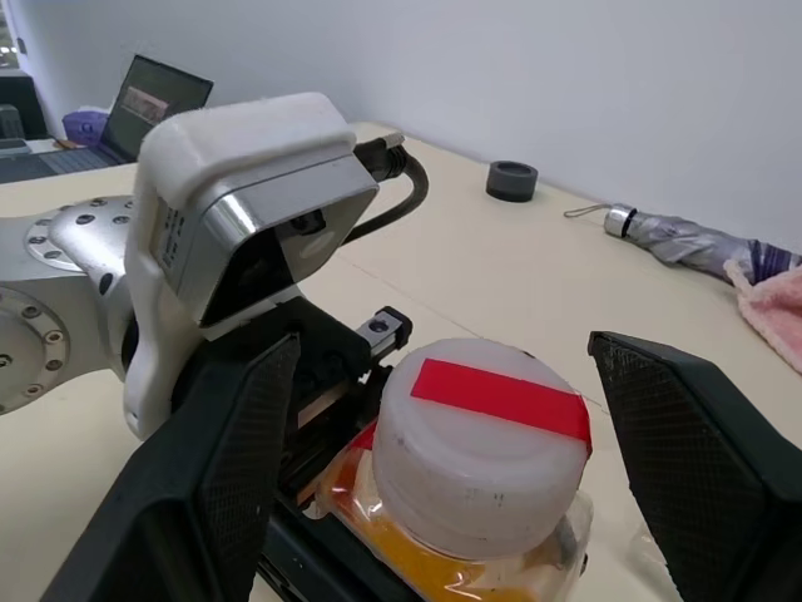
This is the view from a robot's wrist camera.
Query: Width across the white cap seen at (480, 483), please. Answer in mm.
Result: About 39mm.
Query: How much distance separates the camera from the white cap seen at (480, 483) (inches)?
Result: About 3.3in.
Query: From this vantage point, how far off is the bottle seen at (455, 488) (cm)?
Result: About 8.4cm.
